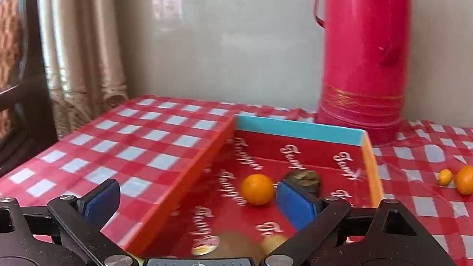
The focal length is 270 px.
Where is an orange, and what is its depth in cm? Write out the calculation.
Pixel: (257, 188)
Opposite edges: (257, 173), (257, 205)
Size in pixels = 205 − 173 = 32 px
Physical size ≈ 3.1 cm
Depth = focal length × physical size / size in pixels = 270 × 3.1 / 32 = 26.2 cm
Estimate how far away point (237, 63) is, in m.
0.550
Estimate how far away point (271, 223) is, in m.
0.238
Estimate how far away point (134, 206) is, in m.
0.273
